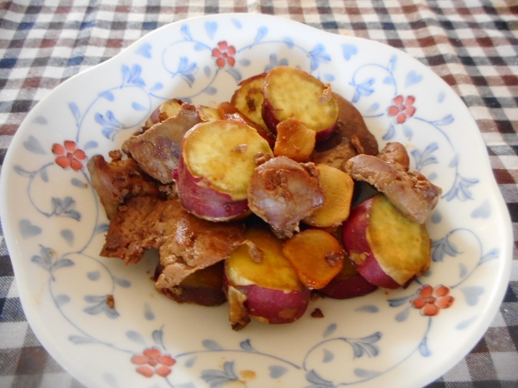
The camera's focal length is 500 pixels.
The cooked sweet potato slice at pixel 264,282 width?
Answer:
1.7 inches
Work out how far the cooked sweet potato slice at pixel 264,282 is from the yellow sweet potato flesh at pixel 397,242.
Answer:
2.5 inches
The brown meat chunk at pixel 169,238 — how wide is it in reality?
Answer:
1.6 inches
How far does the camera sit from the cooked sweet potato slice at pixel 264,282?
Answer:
8.5 inches
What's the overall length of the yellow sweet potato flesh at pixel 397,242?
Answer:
1.6 inches
